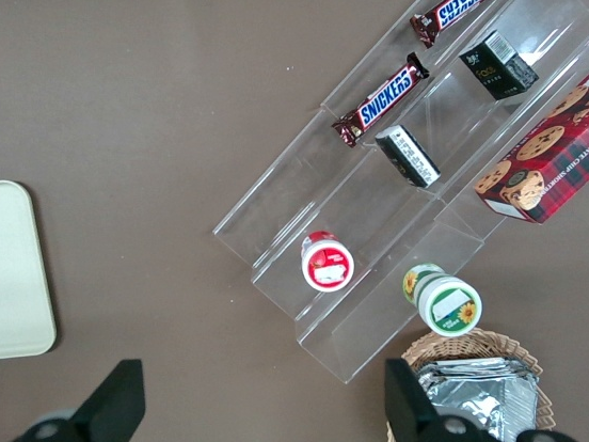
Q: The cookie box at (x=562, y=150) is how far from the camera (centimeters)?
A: The camera is 34.8cm from the cookie box at (x=562, y=150).
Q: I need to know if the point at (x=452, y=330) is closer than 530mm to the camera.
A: Yes.
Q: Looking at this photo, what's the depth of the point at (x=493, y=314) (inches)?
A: I'd estimate 24.5in.
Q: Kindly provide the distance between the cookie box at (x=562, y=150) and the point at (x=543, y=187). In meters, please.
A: I'd say 0.035m.
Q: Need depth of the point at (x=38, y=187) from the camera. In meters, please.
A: It's 0.579m away.
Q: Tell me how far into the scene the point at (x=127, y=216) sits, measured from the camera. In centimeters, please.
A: 59.0cm.
